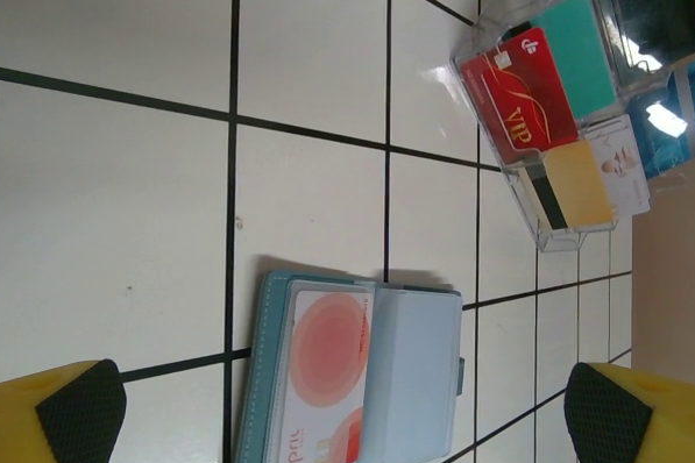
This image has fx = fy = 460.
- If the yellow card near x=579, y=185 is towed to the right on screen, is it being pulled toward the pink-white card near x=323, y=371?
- no
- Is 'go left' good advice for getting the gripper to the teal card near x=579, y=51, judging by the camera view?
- no
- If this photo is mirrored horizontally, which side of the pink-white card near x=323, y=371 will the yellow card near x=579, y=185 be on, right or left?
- left
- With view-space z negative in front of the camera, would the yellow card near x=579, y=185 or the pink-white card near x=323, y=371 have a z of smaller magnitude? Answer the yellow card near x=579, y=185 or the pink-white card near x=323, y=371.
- the pink-white card
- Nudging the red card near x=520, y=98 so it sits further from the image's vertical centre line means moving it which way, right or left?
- right
